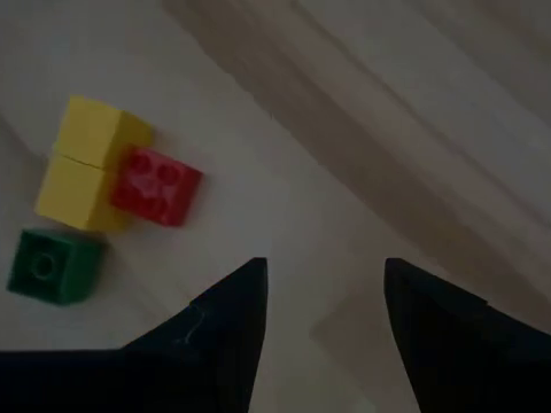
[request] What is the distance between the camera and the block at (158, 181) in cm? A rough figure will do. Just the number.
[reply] 18
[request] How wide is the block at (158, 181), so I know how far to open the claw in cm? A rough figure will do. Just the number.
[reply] 4
